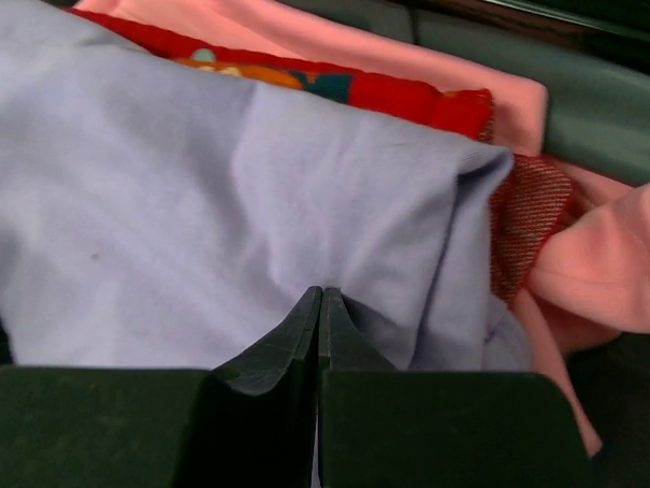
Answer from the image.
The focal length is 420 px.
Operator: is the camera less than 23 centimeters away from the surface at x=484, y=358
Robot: Yes
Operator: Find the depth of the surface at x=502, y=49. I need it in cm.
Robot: 15.0 centimeters
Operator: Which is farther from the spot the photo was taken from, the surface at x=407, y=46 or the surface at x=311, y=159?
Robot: The surface at x=407, y=46
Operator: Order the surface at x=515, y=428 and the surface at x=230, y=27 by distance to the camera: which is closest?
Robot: The surface at x=515, y=428
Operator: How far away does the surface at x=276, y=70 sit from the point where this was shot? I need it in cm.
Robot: 17.3 centimeters
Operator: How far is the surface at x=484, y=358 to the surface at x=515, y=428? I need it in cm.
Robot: 9.6 centimeters
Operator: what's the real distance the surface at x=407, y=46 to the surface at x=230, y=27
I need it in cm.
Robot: 10.8 centimeters
